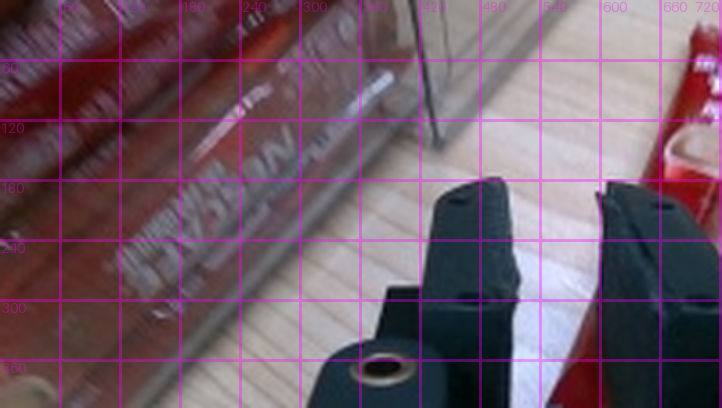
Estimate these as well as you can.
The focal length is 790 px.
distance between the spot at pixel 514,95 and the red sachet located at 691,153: 2 in
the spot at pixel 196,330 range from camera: 6 in
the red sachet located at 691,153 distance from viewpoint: 6 in
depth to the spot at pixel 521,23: 8 in
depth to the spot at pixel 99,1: 4 in
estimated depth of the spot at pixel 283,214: 6 in
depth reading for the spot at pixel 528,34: 8 in
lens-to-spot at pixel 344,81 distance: 6 in
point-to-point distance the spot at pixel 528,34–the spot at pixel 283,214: 3 in
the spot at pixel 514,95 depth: 7 in
